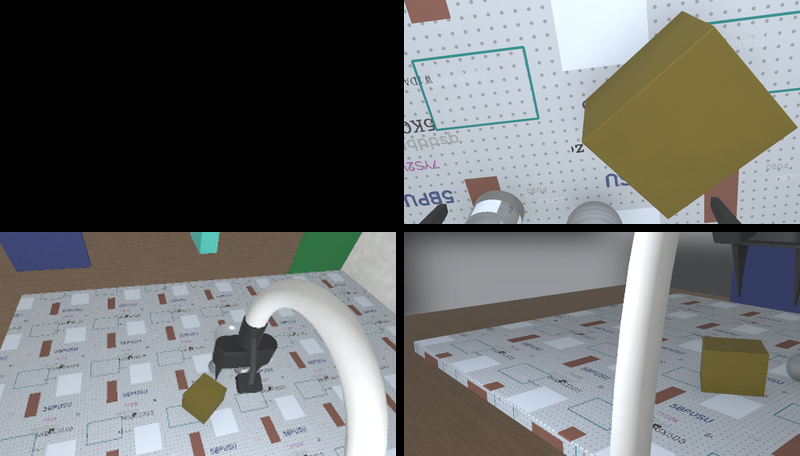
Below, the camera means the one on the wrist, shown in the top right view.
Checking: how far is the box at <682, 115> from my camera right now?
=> It's 0.215 meters away.
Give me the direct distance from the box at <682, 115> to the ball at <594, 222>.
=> Somewhere around 0.141 meters.
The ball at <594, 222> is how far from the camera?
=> That's 0.298 meters.
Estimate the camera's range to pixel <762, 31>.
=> 0.274 meters.
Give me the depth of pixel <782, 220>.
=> About 0.354 meters.
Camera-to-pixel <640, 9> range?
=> Roughly 0.266 meters from the viewpoint.
